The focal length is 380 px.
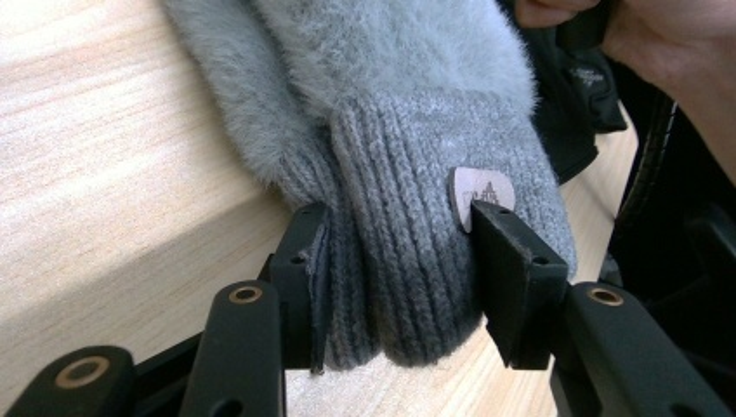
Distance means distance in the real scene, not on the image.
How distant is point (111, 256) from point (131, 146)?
3.0 cm

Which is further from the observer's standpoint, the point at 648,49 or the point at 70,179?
the point at 648,49

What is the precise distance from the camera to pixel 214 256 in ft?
0.35

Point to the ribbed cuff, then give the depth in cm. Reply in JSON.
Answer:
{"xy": [417, 235], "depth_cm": 9.1}

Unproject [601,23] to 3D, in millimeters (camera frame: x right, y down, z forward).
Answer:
(128, -102, 206)

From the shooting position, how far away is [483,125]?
108mm

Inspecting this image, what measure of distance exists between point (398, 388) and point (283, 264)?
0.09 m

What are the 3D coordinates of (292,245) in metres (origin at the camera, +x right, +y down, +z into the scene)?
(-0.015, 0.007, 0.076)

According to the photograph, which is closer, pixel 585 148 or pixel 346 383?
pixel 346 383

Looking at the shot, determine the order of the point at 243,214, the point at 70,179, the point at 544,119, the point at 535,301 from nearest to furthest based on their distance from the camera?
the point at 535,301
the point at 70,179
the point at 243,214
the point at 544,119

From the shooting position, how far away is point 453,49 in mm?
125

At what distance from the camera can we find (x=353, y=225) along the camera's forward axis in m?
0.10

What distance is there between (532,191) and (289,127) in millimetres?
75

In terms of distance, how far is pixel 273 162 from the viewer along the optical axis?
116 millimetres

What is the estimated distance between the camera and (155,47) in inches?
4.51

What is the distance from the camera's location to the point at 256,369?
0.159 ft

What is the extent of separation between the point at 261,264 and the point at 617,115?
1.100 feet

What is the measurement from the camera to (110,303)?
9.0cm
